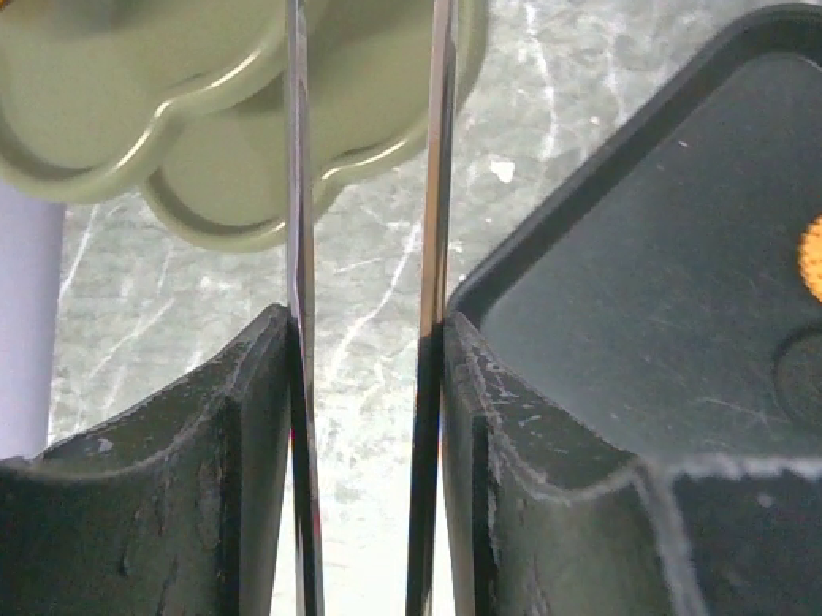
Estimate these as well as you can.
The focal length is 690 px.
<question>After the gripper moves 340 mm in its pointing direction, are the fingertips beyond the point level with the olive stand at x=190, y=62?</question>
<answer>yes</answer>
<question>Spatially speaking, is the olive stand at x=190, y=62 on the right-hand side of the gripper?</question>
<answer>no</answer>
